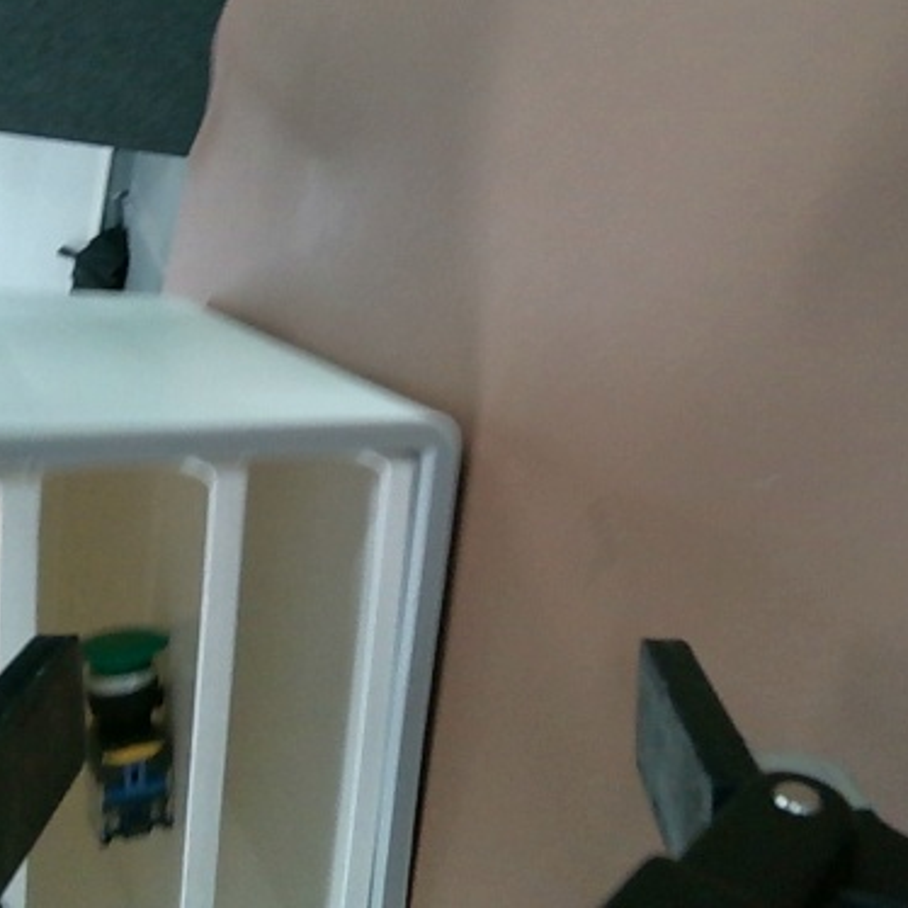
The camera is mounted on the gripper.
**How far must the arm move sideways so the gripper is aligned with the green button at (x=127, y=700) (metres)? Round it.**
About 0.11 m left.

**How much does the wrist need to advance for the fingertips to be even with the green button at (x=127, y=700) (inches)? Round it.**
The green button at (x=127, y=700) is 9 in ahead.

